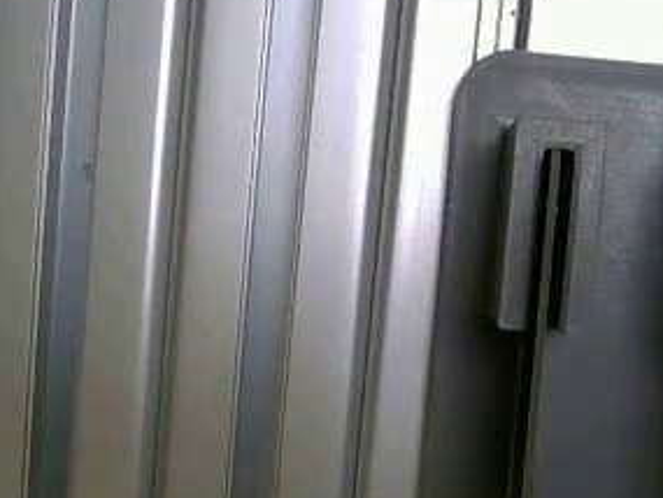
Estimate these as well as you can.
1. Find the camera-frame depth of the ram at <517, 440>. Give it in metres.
0.162m
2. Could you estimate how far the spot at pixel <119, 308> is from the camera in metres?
0.183m
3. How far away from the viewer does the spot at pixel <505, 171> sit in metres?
0.158m
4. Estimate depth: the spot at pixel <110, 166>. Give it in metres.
0.183m
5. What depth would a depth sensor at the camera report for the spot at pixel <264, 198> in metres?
0.182m
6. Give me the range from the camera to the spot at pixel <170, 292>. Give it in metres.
0.183m
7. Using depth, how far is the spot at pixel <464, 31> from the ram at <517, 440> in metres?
0.078m
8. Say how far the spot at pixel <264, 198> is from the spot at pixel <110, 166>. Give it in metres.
0.030m
